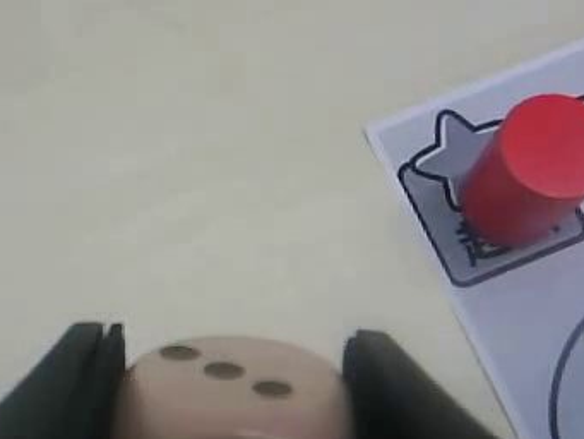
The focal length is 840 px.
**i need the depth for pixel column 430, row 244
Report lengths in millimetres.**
302

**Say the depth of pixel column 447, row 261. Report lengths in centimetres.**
30.1

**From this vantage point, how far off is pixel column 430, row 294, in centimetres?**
29.7

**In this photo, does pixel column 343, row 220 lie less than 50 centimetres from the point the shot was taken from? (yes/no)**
Yes.

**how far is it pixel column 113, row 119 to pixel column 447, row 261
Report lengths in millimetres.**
134

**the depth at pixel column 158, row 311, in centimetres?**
29.4

